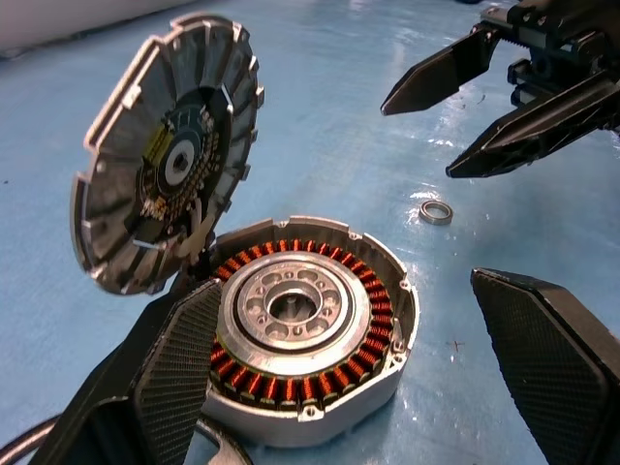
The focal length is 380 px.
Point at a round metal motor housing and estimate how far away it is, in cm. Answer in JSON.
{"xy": [285, 351], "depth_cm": 13.4}
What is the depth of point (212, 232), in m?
0.163
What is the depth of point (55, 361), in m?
0.153
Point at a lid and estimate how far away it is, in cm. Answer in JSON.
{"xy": [169, 140], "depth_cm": 11.1}
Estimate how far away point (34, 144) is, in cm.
28.5
